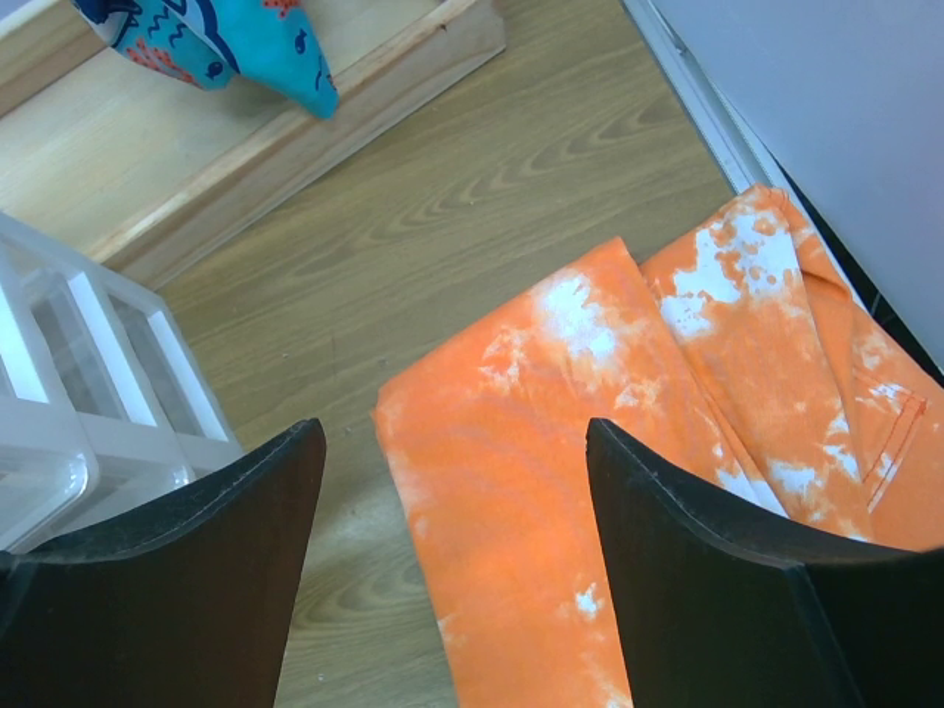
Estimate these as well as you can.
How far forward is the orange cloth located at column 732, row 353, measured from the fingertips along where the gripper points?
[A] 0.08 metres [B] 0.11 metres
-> B
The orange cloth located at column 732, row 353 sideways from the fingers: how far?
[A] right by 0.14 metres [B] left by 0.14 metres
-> A
